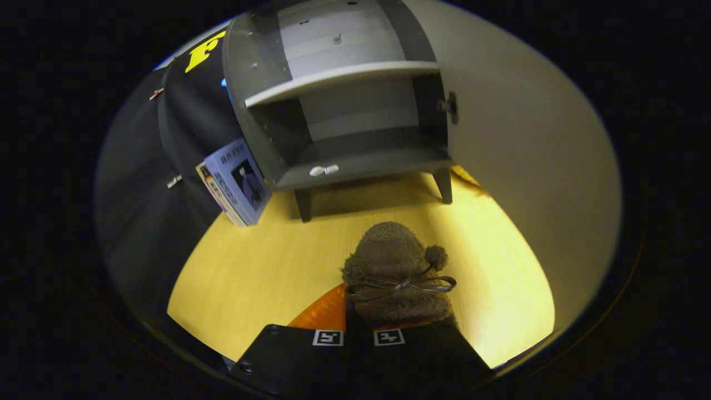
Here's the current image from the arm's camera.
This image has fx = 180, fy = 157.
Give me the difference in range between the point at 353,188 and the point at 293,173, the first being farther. 11.7 centimetres.
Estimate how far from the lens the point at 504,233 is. 26.3 centimetres.
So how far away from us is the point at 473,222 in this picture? 30.5 centimetres.
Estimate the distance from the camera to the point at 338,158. 37.9 centimetres.
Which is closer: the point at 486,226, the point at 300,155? The point at 486,226.
